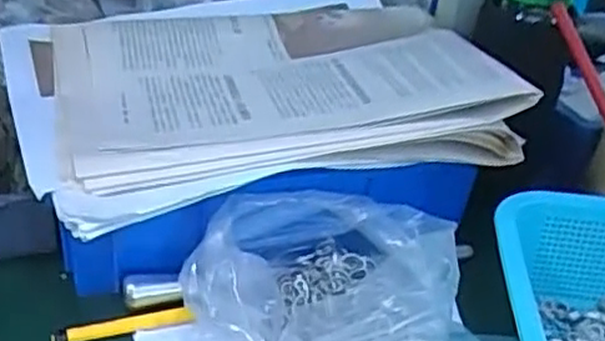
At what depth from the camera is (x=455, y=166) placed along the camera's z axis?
479 millimetres

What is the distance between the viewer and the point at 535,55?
1.761 feet

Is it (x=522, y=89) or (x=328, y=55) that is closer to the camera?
(x=522, y=89)

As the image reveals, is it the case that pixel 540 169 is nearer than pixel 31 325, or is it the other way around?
pixel 31 325

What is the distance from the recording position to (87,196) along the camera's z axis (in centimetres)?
40.4

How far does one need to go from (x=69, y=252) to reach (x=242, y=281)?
0.124 meters

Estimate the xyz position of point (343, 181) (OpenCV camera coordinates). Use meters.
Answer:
(0.025, 0.007, 0.460)

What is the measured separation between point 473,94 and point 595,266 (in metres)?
0.143

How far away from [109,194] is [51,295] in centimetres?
10.8

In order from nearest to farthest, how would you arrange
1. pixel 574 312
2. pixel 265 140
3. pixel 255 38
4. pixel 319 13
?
pixel 265 140 → pixel 574 312 → pixel 255 38 → pixel 319 13

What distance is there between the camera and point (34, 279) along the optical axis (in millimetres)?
478

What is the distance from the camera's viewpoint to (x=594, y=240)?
0.483 metres

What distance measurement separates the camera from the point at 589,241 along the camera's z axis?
0.483 meters

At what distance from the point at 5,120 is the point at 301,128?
23.0 centimetres

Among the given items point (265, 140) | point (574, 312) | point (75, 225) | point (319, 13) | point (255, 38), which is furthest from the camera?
point (319, 13)

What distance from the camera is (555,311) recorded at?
488 millimetres

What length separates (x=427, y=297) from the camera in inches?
15.10

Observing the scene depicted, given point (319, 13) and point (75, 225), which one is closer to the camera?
point (75, 225)

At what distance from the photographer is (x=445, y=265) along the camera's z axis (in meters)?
0.398

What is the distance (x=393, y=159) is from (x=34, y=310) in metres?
0.238

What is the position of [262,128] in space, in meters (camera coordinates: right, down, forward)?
(-0.023, -0.024, 0.433)

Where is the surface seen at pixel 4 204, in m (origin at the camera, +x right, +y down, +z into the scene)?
(-0.186, 0.021, 0.462)

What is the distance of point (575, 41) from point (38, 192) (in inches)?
13.68
